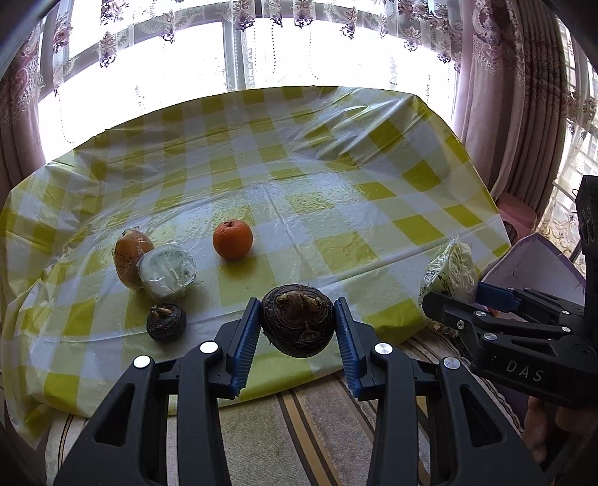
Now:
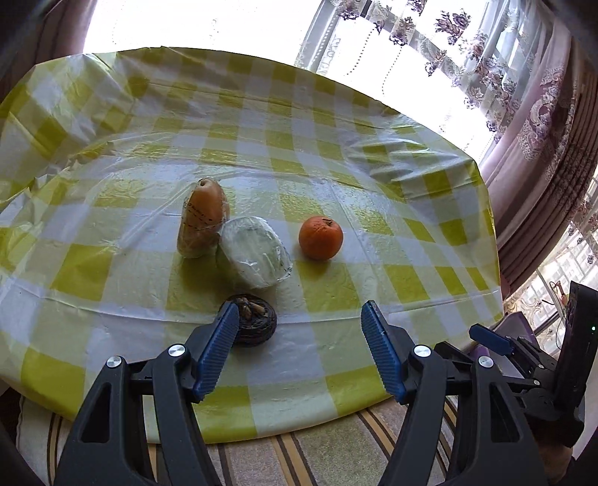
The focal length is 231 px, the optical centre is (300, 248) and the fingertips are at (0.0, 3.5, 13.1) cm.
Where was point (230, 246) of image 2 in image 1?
[145, 271]
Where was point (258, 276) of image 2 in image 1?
[164, 287]
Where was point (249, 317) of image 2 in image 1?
[158, 318]
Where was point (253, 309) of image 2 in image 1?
[160, 312]
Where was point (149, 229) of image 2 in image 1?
[115, 278]
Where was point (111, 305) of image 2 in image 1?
[95, 335]
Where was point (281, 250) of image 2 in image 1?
[187, 262]
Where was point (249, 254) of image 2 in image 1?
[159, 273]
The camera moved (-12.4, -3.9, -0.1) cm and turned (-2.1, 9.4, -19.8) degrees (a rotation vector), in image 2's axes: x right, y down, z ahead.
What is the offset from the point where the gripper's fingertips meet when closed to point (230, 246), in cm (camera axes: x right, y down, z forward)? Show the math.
Same point in image 1: (145, 271)
Lens distortion: too large to triangulate
Depth ≈ 15.9 cm
Right of the camera = (x − centre x) × depth / focal length = (230 − 300) × 15.9 / 231 = -4.8 cm
Down from the camera = (y − centre y) × depth / focal length = (246 − 248) × 15.9 / 231 = -0.1 cm
From the fingertips = (right, down, depth) − fingertips = (-4.8, -0.1, 15.9) − (0.0, 3.5, 13.1) = (-4.8, -3.6, 2.8) cm
Would the fingertips close on that exact spot? no
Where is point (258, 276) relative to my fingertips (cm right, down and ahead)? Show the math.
Same point in image 1: (164, 287)
Lens distortion: too large to triangulate
Depth ≈ 15.9 cm
Right of the camera = (x − centre x) × depth / focal length = (258 − 300) × 15.9 / 231 = -2.9 cm
Down from the camera = (y − centre y) × depth / focal length = (276 − 248) × 15.9 / 231 = 1.9 cm
From the fingertips = (right, down, depth) − fingertips = (-2.9, 1.9, 15.9) − (0.0, 3.5, 13.1) = (-2.9, -1.6, 2.8) cm
Would the fingertips close on that exact spot? no
